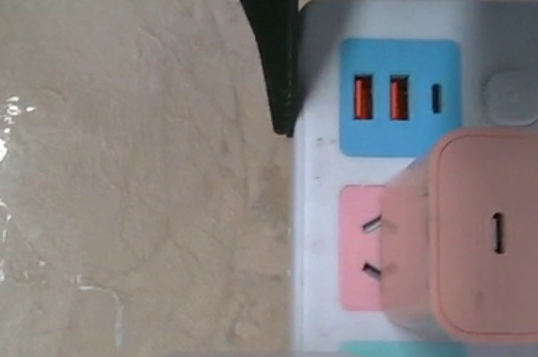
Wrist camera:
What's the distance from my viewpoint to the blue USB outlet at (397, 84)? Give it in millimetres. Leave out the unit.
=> 158
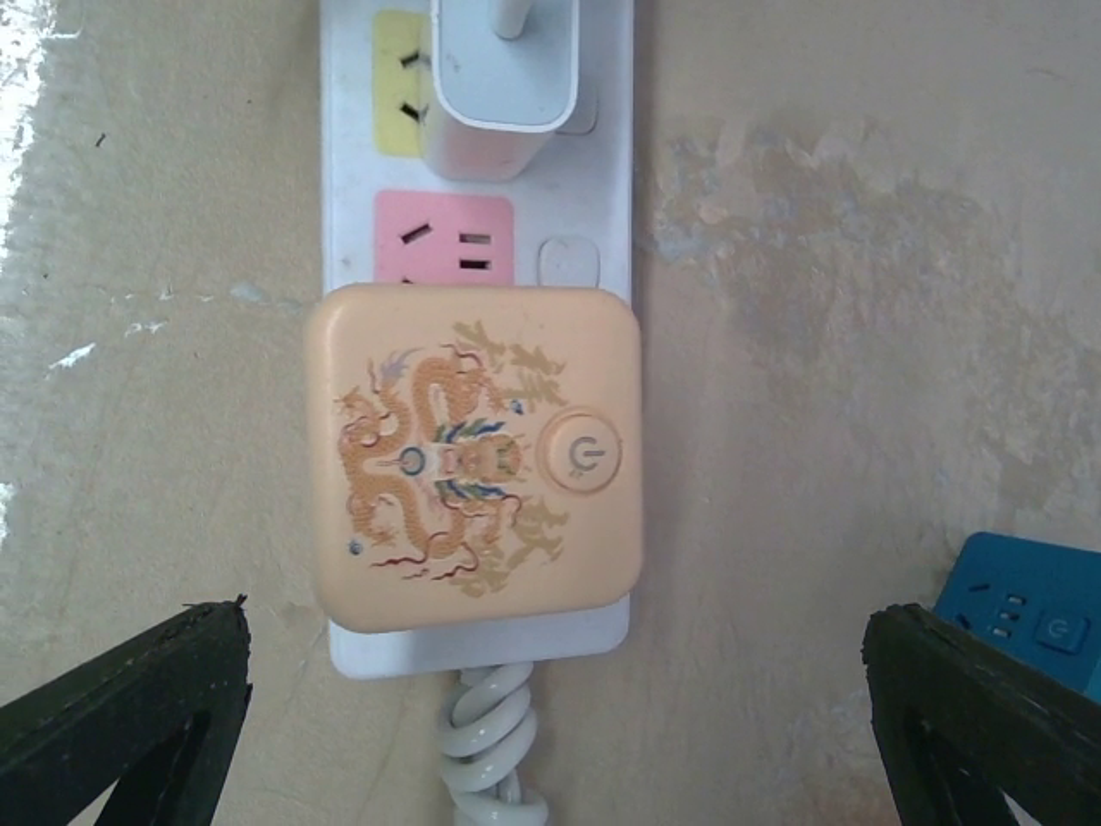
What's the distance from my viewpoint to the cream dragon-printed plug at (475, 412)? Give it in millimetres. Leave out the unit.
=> 112
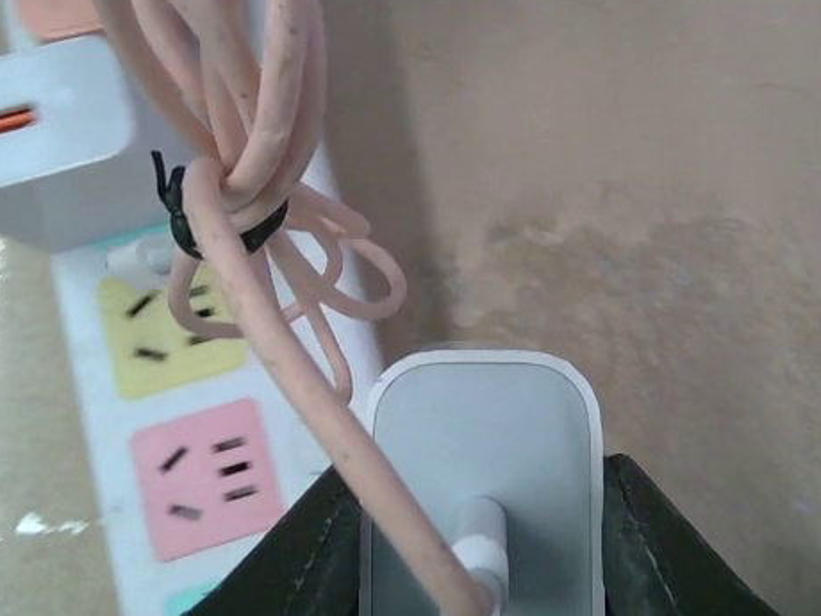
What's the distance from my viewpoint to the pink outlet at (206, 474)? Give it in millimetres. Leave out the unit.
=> 179
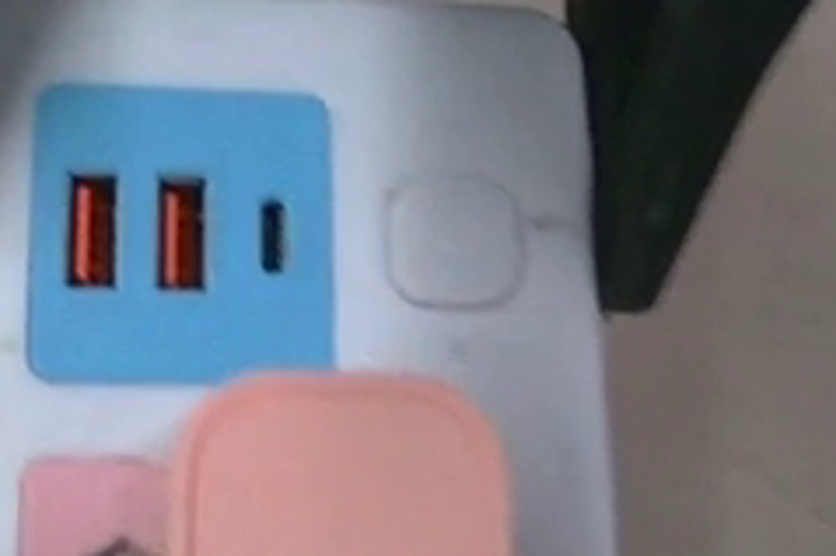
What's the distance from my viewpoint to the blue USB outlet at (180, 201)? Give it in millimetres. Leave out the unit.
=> 153
